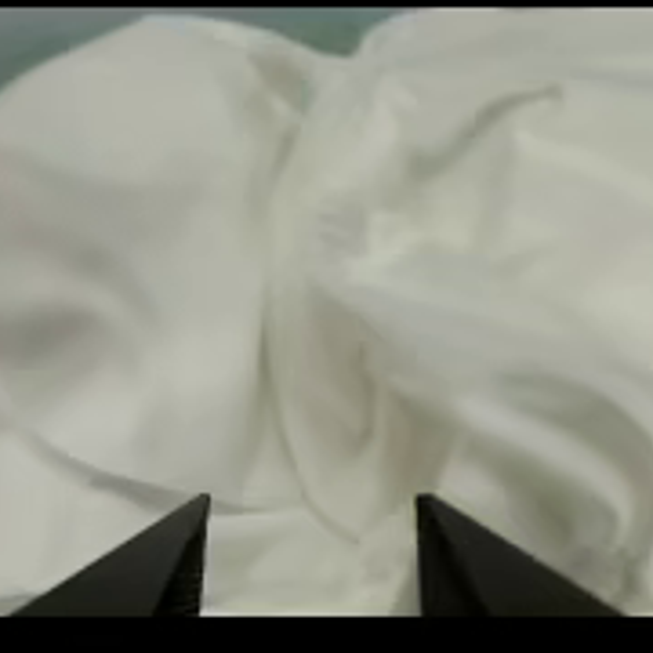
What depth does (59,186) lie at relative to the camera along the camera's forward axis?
260 millimetres

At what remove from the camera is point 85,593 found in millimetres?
135

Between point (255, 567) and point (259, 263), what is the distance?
0.099 meters

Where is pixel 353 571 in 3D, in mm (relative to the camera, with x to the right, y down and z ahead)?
(9, 79, 266)

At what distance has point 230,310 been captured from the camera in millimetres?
267

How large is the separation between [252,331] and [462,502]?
85 millimetres

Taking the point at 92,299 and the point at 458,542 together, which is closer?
the point at 458,542

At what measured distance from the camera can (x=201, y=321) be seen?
26.7cm

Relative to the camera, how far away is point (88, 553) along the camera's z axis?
0.269m

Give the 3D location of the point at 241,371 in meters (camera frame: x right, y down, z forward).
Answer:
(-0.027, 0.015, 0.265)

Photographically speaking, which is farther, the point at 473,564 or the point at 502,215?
the point at 502,215

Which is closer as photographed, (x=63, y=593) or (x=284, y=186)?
(x=63, y=593)

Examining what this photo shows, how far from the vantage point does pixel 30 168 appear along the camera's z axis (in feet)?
0.848

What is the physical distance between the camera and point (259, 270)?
27.0cm

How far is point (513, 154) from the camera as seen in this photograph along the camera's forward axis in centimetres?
28.0

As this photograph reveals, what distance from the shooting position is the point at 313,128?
275 mm

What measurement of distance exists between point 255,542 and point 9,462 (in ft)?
0.275

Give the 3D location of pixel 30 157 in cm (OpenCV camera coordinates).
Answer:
(-9.2, -5.2, 25.8)

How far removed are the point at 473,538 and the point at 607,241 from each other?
144 mm

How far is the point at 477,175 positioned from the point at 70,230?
0.438ft

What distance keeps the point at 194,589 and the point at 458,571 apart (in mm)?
57
